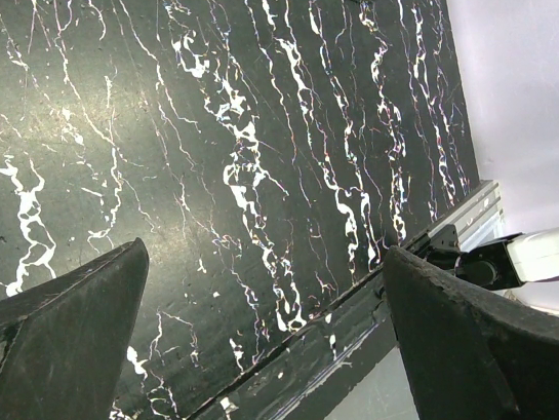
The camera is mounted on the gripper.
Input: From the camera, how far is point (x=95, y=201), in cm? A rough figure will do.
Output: 33
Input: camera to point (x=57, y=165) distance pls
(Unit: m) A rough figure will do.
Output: 0.31
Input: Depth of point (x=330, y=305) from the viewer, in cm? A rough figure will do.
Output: 52
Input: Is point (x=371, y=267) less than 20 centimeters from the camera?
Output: No
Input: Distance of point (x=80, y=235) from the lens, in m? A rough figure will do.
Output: 0.33
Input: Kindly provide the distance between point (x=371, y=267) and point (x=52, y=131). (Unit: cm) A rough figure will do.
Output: 43
